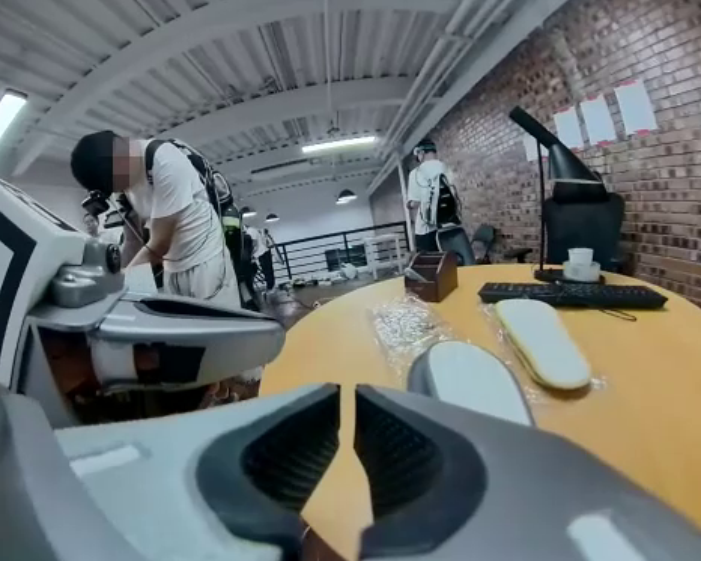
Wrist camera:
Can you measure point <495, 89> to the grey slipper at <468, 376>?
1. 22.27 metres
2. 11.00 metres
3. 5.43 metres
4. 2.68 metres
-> 4
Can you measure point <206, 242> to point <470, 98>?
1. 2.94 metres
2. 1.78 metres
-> 1
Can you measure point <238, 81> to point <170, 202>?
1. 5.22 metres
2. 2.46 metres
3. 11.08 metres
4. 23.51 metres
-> 2
